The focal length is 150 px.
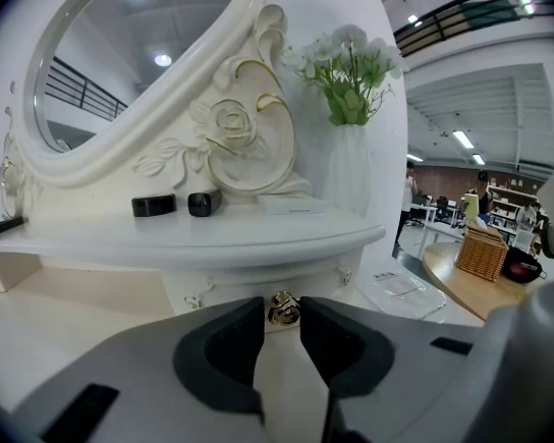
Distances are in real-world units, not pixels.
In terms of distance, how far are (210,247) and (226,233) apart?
0.78 inches

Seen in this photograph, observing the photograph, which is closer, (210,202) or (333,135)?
(210,202)

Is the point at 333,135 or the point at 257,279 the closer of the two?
the point at 257,279

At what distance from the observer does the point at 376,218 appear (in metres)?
0.317

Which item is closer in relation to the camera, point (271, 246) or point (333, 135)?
point (271, 246)

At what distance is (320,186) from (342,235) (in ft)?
0.470

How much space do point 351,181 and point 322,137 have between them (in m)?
0.083

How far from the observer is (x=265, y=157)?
7.54 inches

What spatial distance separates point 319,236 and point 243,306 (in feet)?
0.208

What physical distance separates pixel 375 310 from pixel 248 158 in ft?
0.743

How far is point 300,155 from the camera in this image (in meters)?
0.234

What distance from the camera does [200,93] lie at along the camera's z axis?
0.147 metres

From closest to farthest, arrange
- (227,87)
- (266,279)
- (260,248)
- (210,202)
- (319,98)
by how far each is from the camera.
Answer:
(260,248), (266,279), (210,202), (227,87), (319,98)

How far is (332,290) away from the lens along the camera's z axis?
11.7cm

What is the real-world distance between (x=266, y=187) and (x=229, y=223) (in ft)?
0.309

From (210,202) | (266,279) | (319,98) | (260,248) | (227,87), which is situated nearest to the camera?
(260,248)

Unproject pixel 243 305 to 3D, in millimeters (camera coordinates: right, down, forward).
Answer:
(-21, 51, 87)

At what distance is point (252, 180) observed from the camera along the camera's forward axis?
7.62 inches

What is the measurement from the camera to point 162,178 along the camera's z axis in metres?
0.164

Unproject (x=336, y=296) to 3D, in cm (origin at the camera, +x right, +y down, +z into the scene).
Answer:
(5.1, 6.5, 11.9)

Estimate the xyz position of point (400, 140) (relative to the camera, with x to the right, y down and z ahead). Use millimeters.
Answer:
(308, -206, 294)

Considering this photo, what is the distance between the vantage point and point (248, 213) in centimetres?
14.6

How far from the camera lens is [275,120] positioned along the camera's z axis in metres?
0.181
